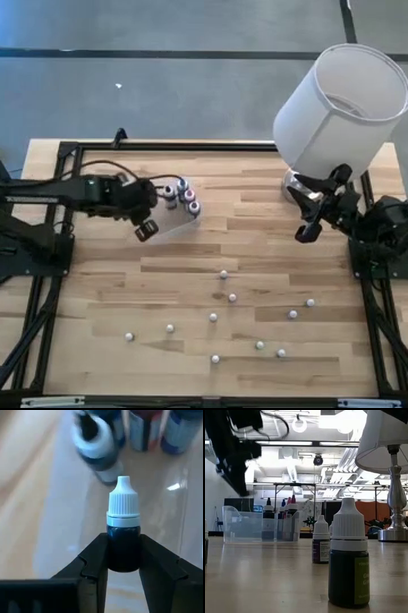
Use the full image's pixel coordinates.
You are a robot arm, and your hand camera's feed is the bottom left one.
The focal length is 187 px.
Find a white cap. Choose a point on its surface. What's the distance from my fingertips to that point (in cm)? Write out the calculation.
Where the fingertips would meet: pixel (126, 544), depth ≈ 11.0 cm
White cap: pixel (124, 504), depth ≈ 9.3 cm
Forward = object depth - fingertip depth = 9.3 - 11.0 = -1.7 cm
Right of the fingertips ≈ -0.3 cm
Down from the fingertips ≈ -2.3 cm
Straight-line distance = √(forward² + right² + down²) = √((-1.7)² + (-0.3)² + (-2.3)²) = 2.9 cm
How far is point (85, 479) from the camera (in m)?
0.238
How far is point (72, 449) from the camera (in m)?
0.245
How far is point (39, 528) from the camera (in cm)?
23.9
